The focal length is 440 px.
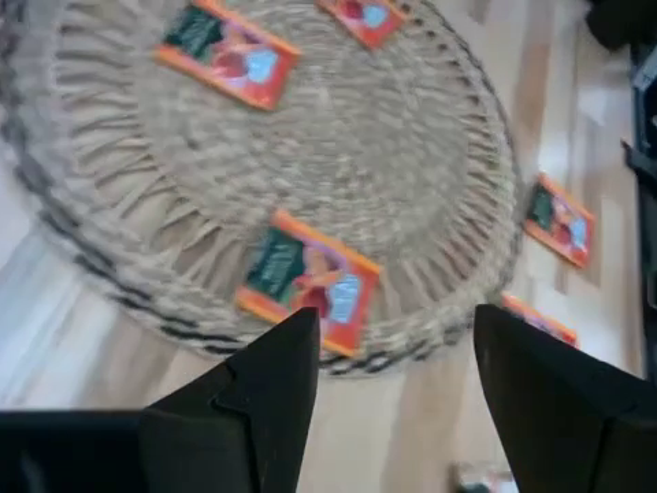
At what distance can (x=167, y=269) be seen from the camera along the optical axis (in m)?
0.230

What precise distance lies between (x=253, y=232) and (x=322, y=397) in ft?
0.326

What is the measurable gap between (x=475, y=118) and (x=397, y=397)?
0.823 feet

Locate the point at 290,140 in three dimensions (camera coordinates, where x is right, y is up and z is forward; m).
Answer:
(-0.024, 0.069, 0.290)

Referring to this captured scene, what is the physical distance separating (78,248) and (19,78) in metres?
0.096

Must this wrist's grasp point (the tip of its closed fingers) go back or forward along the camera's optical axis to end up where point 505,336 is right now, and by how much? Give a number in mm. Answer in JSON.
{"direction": "back", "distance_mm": 23}

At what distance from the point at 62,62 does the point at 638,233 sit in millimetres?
503

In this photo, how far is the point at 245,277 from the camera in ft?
0.796

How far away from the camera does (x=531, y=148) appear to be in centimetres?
40.3

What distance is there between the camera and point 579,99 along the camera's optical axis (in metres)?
0.474

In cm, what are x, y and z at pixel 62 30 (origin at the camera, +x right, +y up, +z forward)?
(-14.6, 11.9, 25.3)

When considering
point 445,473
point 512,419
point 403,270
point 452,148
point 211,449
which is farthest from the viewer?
point 452,148

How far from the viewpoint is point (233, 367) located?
0.245ft

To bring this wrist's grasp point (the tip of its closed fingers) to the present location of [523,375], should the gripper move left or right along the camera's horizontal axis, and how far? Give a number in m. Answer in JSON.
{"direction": "right", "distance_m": 0.018}

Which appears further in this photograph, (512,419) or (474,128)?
(474,128)

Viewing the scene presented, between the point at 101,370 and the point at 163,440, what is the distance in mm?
189

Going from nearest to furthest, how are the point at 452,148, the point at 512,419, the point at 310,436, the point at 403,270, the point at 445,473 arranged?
1. the point at 512,419
2. the point at 310,436
3. the point at 445,473
4. the point at 403,270
5. the point at 452,148

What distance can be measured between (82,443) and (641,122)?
2.122ft

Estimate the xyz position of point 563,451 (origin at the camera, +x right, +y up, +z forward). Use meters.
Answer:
(0.037, -0.032, 0.066)

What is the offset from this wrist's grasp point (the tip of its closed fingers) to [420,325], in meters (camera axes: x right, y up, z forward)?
(0.042, -0.031, 0.173)

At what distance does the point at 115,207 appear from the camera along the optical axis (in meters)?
0.232

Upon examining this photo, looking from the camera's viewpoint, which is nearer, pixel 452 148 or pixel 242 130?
pixel 242 130

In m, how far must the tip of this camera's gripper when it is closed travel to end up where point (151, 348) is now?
0.150

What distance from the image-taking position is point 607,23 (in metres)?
0.511

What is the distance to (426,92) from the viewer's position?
1.190 feet

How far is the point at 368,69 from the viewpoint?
13.49 inches
